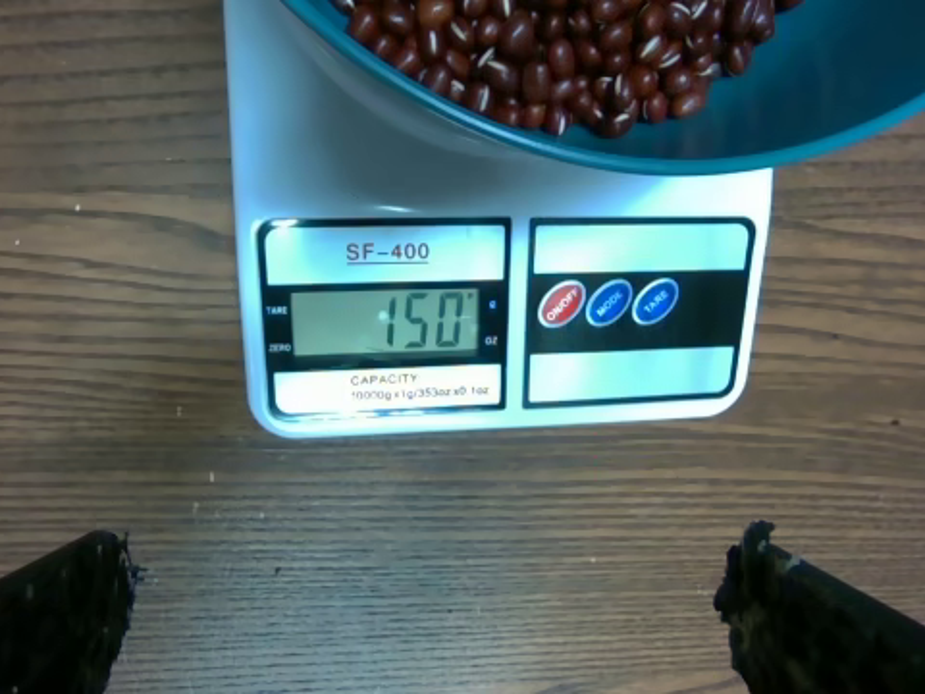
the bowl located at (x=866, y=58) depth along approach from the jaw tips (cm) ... 6.0
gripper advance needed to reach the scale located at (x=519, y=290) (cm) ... 9.6
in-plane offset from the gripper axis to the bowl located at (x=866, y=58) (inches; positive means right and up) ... [+3.2, +2.7]
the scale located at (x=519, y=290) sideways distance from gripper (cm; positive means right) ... +2.4
